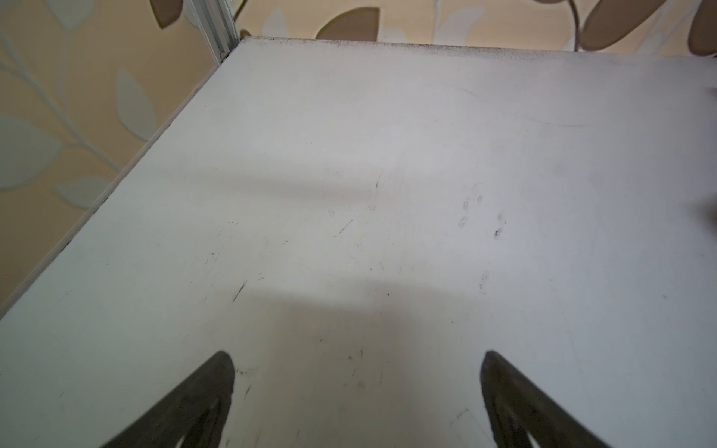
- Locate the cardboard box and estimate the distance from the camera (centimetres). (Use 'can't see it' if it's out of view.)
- can't see it
- Work out how far the surface at (185, 156) is from the white tabletop at (387, 155). Use centimetres. (Use 'can't see it' if it's out of view.)
- Around 19.0 centimeters.
- Taking depth into account, what's the distance between the surface at (70, 83) and the surface at (485, 262), in centimetres?
- Around 39.0 centimeters.
- Could you estimate how far the surface at (91, 308) is from the camera, in centimetres?
- Estimated at 16.1 centimeters.
